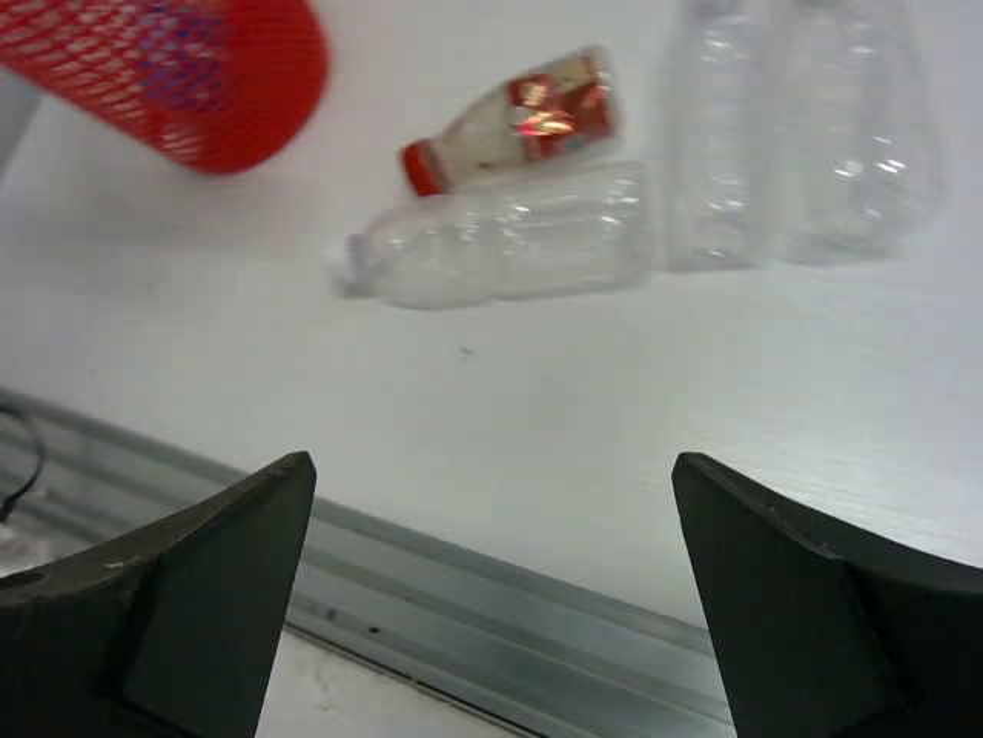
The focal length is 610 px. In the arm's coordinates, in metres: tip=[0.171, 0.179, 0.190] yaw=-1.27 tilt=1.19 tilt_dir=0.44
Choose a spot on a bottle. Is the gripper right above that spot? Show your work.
Bottle: pixel (564, 234)
Going straight down, the gripper lands at: (614, 528)
Error right in the picture ≈ -0.017 m
Error up in the picture ≈ 0.180 m
Picture right, in the arm's axes = (cos(yaw), sin(yaw)) = (cos(-1.27), sin(-1.27)) = (0.296, -0.955)
Picture up, in the arm's axes = (-sin(yaw), cos(yaw)) = (0.955, 0.296)
Move = error right × picture right + error up × picture up = -0.017 × (0.296, -0.955) + 0.180 × (0.955, 0.296) = (0.167, 0.070) m
Target = tip + move = (0.171, 0.179) + (0.167, 0.070) = (0.338, 0.249) m
Length of the move = √(0.167² + 0.070²) = 0.181 m
Lined up (within 0.02 m)? 0.181 ≥ 0.02, so no
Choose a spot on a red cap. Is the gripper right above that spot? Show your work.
Red cap: pixel (418, 160)
Going straight down, the gripper lands at: (614, 528)
Error right in the picture ≈ -0.108 m
Error up in the picture ≈ 0.240 m
Picture right, in the arm's axes = (cos(yaw), sin(yaw)) = (cos(-1.27), sin(-1.27)) = (0.296, -0.955)
Picture up, in the arm's axes = (-sin(yaw), cos(yaw)) = (0.955, 0.296)
Move = error right × picture right + error up × picture up = -0.108 × (0.296, -0.955) + 0.240 × (0.955, 0.296) = (0.197, 0.174) m
Target = tip + move = (0.171, 0.179) + (0.197, 0.174) = (0.368, 0.353) m
Length of the move = √(0.197² + 0.174²) = 0.263 m
Lined up (within 0.02 m)? 0.263 ≥ 0.02, so no
